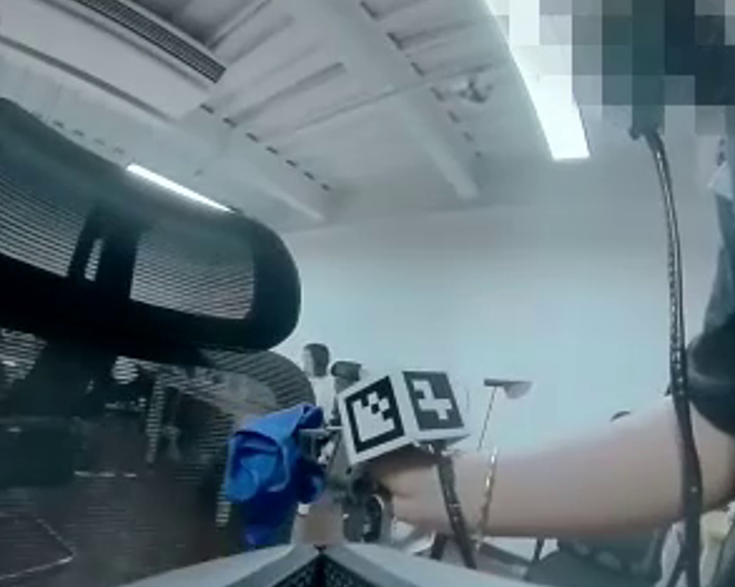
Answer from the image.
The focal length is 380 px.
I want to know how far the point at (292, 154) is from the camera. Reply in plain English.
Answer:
Close to 3.48 m.
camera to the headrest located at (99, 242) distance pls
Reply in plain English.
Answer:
The headrest located at (99, 242) sits about 0.27 m away.
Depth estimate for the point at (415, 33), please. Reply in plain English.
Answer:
It's about 2.04 m away.
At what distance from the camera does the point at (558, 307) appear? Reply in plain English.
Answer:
The camera is 2.54 m from the point at (558, 307).
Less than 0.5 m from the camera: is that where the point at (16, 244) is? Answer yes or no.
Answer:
yes
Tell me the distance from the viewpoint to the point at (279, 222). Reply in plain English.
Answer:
4.47 m, roughly.
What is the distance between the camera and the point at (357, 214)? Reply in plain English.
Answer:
Close to 3.78 m.
